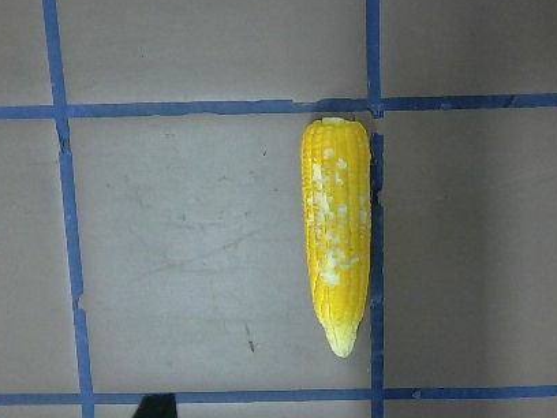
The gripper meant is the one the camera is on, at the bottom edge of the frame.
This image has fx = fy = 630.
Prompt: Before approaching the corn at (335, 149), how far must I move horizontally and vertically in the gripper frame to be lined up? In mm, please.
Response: 2 mm left, 47 mm up.

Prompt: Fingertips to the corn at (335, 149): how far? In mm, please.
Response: 283 mm.

